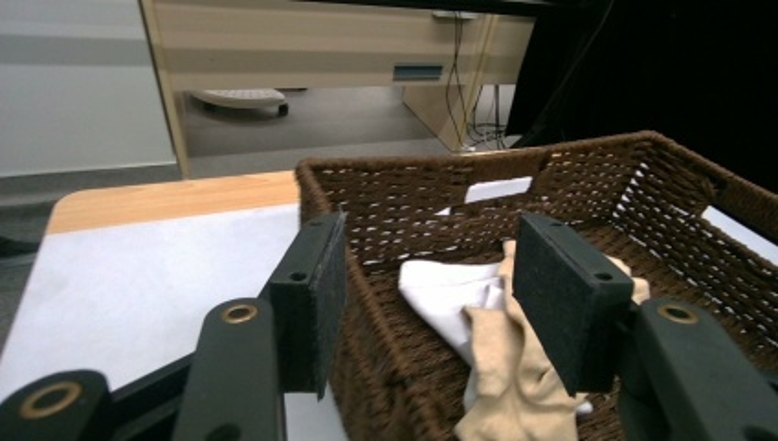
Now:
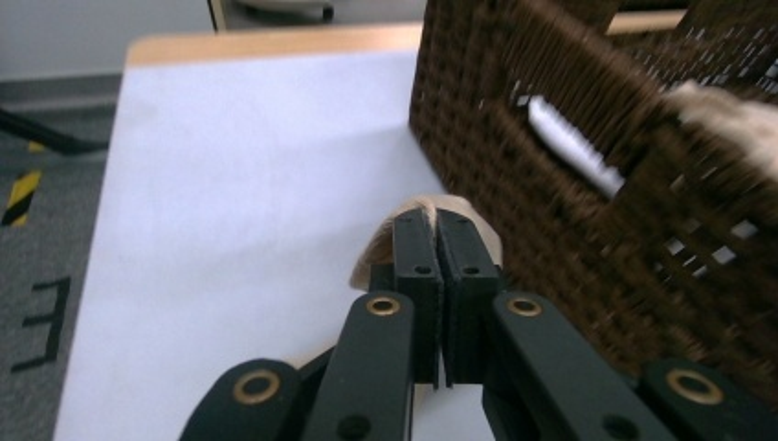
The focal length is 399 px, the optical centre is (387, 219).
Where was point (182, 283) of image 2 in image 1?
out of view
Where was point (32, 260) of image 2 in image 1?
out of view
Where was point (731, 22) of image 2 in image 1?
[568, 189]
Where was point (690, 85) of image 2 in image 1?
hidden
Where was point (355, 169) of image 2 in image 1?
hidden
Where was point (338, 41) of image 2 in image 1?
[254, 191]
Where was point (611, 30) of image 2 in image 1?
[468, 203]
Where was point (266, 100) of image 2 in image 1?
[174, 265]
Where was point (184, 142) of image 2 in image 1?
[87, 317]
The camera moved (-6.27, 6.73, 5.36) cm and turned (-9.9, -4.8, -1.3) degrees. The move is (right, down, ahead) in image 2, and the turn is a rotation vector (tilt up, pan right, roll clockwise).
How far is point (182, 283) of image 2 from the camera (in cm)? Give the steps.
Same point in image 1: out of view, so can't triangulate
Estimated depth ≈ 19.6 cm
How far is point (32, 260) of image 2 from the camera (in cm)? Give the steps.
Same point in image 1: out of view, so can't triangulate
Estimated depth ≈ 88.9 cm
